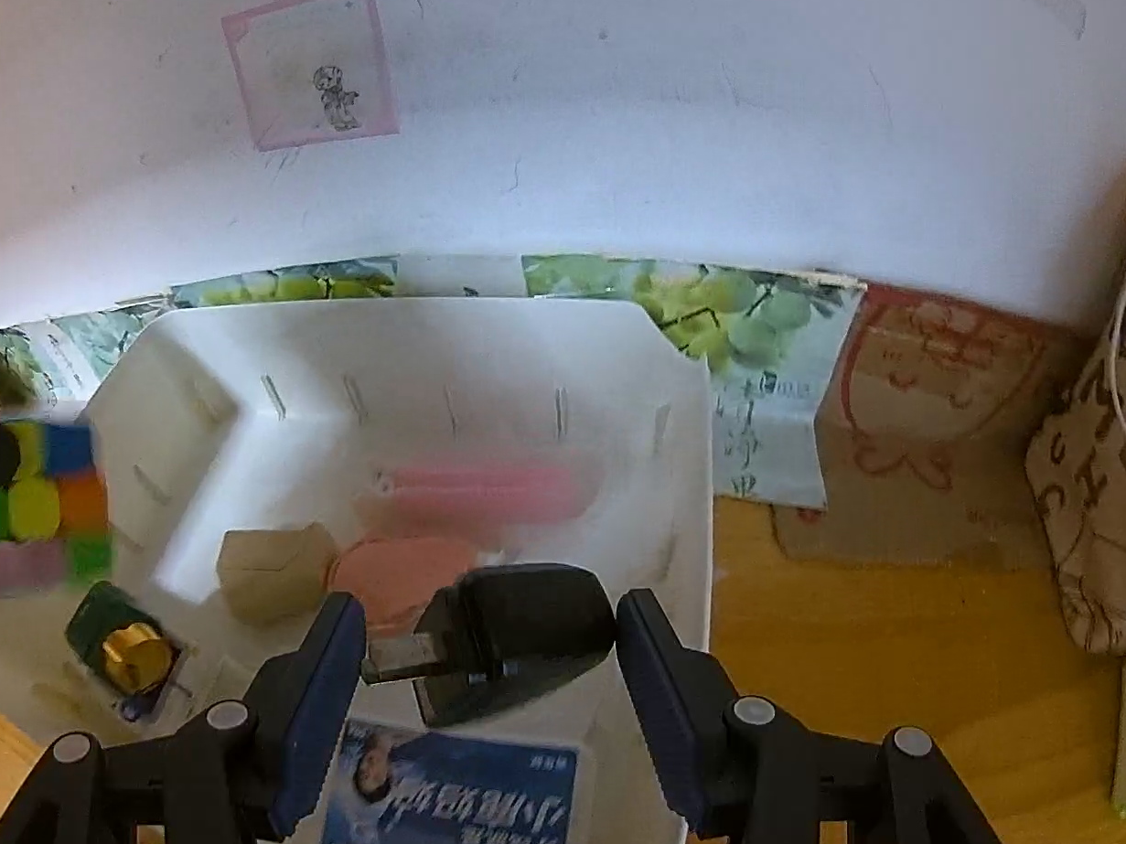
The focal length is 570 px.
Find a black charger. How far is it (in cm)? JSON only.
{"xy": [521, 644], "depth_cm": 10.9}
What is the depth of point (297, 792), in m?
0.070
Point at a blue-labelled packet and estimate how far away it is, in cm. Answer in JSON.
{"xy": [457, 817], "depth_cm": 14.5}
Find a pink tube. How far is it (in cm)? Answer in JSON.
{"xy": [485, 493], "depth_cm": 26.2}
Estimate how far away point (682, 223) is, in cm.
21.1
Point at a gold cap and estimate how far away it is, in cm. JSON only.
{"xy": [128, 644], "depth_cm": 19.4}
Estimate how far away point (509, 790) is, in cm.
14.7
